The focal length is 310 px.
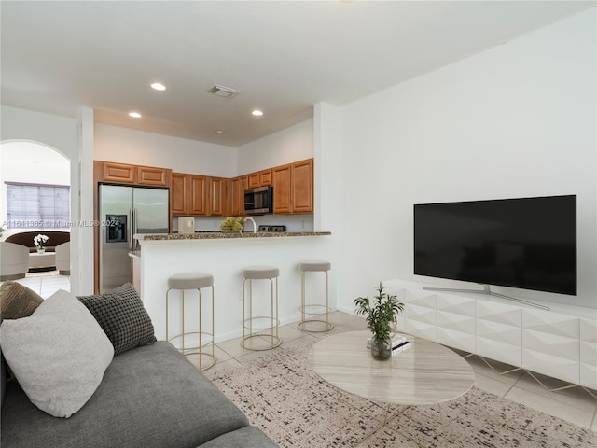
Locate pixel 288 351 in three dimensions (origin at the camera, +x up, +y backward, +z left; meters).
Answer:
(-1.22, -2.99, 0.09)

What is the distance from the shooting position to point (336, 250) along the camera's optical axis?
4363mm

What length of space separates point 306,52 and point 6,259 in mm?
7664

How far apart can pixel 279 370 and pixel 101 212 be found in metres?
3.48

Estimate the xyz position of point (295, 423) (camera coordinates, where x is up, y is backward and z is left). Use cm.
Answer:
(-120, -189, 2)

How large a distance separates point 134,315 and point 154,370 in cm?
45

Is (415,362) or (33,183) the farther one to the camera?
(33,183)

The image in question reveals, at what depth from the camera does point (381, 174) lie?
387 cm

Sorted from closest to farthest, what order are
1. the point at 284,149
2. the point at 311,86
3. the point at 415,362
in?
the point at 415,362
the point at 311,86
the point at 284,149

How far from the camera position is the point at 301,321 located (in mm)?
3908

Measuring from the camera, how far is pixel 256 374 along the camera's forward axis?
2506 mm

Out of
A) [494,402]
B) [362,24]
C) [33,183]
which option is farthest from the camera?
[33,183]

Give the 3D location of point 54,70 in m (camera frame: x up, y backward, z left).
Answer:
(1.59, -3.24, 2.53)

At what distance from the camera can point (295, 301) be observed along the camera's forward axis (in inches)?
156

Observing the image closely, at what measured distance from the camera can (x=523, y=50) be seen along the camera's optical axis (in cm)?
271

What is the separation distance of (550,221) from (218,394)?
257cm

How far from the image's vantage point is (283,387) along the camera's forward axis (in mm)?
2297

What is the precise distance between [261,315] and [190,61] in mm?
2778

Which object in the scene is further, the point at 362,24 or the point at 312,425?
the point at 362,24

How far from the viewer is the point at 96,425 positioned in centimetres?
113

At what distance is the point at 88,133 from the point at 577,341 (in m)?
5.61

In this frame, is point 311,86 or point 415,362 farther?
point 311,86

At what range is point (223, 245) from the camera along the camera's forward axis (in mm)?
3330
